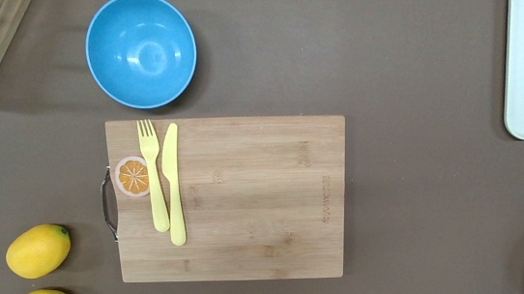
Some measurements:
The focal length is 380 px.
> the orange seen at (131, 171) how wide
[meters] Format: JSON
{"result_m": 0.045}
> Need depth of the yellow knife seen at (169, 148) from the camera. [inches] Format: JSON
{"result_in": 20.2}
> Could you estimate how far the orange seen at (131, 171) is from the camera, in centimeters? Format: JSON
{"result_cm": 51.8}
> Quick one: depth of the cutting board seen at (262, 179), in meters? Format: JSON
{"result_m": 0.526}
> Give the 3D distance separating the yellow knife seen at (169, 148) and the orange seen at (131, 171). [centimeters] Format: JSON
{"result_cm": 6.4}
